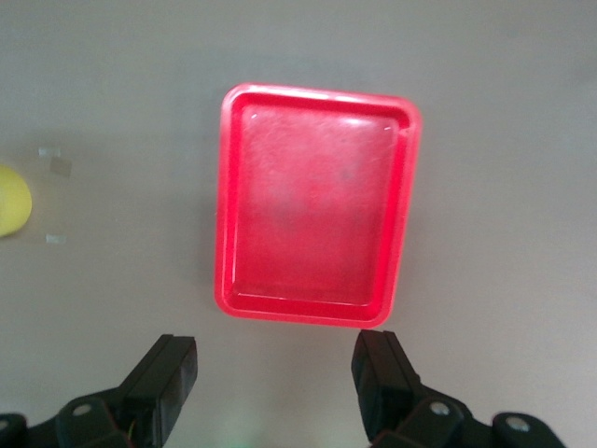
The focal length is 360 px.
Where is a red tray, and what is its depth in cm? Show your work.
Location: (318, 162)
Endpoints: (302, 322), (324, 90)
Apparent size = sqrt((324 - 302)**2 + (322 - 90)**2) = 233 px
True size ~ 33.1 cm
Distance = focal length * true size / apparent size = 360 * 33.1 / 233 = 51.1 cm
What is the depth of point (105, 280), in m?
0.56
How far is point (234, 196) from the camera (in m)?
0.52
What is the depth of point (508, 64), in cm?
48.5
